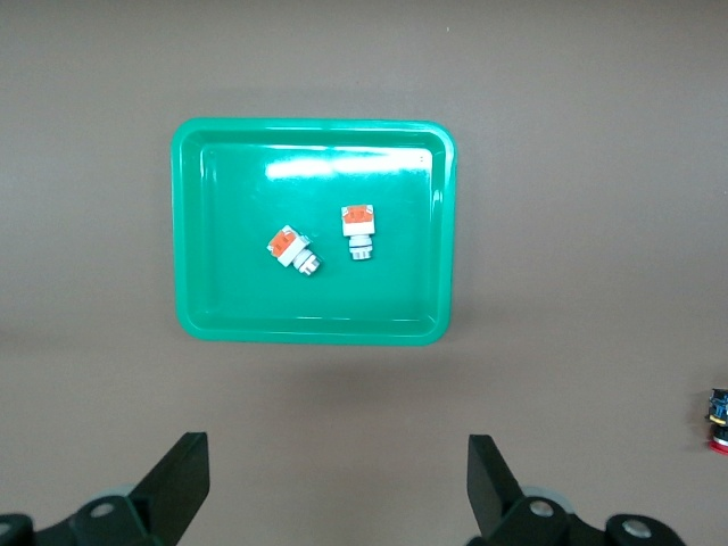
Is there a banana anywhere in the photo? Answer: No, there isn't.
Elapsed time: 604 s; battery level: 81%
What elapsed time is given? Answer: The elapsed time is 604 s.
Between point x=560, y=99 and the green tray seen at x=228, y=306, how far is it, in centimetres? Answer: 47.9 cm
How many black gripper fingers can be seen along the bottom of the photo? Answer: There are two black gripper fingers.
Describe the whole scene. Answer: A green rectangular tray holding two small white-and-orange parts sits on a plain greyish surface. Two black gripper fingers reach in from the bottom corners, and a small dark object with blue, yellow and red details is partly visible at the right edge.
